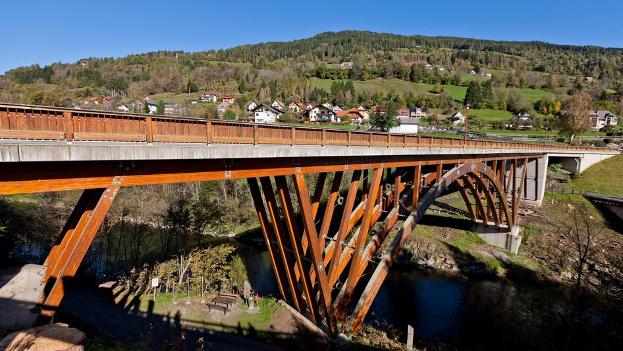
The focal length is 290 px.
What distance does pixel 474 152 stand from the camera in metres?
19.5

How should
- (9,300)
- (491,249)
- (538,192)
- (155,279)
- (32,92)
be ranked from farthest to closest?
(32,92) → (538,192) → (491,249) → (155,279) → (9,300)

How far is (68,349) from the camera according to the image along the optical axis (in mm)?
5410

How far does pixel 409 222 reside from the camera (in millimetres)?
14633

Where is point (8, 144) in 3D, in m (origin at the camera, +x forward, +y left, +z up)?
(5.19, 5.44, 0.56)

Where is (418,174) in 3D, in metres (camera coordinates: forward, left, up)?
(15.62, -5.78, 0.05)

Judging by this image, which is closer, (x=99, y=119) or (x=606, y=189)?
(x=99, y=119)

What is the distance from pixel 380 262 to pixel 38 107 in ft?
43.0

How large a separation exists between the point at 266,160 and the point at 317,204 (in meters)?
3.68

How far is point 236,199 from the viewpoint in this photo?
36.6 m

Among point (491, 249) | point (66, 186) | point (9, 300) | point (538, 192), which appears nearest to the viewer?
point (66, 186)

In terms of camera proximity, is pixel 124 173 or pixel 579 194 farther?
pixel 579 194

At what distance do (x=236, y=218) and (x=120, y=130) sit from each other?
98.4 ft

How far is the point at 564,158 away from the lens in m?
39.8

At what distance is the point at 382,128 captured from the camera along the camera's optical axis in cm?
6097

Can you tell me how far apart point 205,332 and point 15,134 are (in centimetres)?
1154

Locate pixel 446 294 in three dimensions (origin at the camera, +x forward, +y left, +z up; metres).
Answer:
(22.28, -10.38, -9.16)

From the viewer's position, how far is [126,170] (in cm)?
688

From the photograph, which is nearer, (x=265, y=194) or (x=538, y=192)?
(x=265, y=194)

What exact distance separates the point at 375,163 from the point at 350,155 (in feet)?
6.41

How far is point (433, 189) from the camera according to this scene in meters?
16.2

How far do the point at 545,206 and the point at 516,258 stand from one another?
35.6ft

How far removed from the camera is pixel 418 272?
84.4 feet
